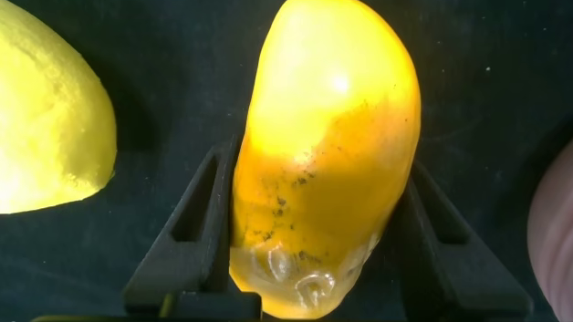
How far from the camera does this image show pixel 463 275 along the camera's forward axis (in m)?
0.078

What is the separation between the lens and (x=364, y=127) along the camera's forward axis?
0.084 meters

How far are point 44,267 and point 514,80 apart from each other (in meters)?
0.246

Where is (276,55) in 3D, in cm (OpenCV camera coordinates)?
(-0.3, -3.1, 8.8)

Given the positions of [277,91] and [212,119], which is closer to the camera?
[277,91]

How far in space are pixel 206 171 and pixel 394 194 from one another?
6.7cm

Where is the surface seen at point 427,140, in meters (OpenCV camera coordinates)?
(0.063, -0.009, 0.133)

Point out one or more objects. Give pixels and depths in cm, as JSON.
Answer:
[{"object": "speckled yellow-orange fruit", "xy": [324, 151], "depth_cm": 8.5}]

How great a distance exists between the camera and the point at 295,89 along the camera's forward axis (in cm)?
8.5

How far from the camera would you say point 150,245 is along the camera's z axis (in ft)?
0.505

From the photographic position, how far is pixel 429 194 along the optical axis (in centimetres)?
10.4

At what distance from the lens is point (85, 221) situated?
0.477 feet

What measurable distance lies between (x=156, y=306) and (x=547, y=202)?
0.152 metres

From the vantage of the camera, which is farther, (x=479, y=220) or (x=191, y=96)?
(x=479, y=220)

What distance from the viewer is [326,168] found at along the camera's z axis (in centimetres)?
8.6

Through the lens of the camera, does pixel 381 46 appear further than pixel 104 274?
No

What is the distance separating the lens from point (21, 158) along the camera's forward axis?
0.076 m

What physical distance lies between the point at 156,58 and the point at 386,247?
0.145 metres
